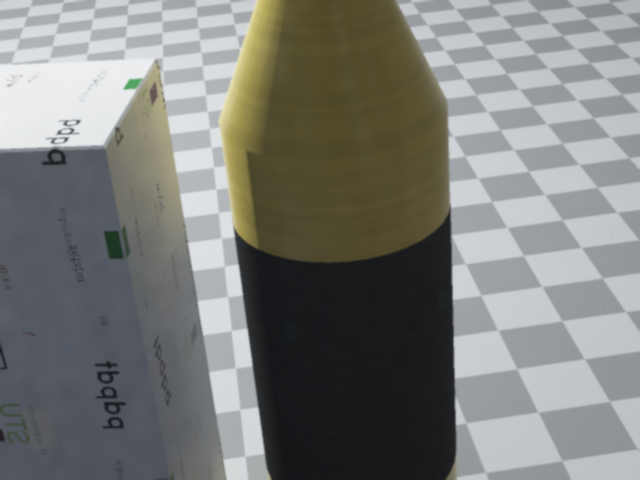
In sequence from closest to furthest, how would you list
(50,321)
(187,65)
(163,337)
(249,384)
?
(50,321) < (163,337) < (249,384) < (187,65)

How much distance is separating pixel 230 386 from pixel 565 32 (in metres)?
0.536

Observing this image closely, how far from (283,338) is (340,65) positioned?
98mm

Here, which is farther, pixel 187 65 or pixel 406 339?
pixel 187 65

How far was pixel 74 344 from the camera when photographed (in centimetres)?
33.3

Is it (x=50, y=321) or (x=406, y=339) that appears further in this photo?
(x=406, y=339)

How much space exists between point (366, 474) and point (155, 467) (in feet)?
0.260

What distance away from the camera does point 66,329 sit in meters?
0.331

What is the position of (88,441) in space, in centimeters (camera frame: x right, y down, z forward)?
(-7.5, 6.5, 35.3)

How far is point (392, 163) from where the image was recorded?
33.4 centimetres

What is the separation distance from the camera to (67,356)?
33.6 cm

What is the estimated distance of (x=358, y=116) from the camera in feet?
1.076

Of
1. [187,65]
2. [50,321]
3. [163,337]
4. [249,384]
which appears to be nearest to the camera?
[50,321]

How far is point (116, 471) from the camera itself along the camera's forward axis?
1.175ft

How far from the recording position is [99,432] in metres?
0.350

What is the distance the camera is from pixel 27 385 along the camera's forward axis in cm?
34.3

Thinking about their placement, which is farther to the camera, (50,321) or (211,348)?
(211,348)

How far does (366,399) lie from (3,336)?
123mm

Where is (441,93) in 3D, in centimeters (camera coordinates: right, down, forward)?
(4.0, -4.8, 35.4)

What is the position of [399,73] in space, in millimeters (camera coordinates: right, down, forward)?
(24, -51, 334)

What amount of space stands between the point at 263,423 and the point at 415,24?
0.648m

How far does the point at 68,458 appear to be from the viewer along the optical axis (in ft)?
1.172

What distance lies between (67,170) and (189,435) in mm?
123
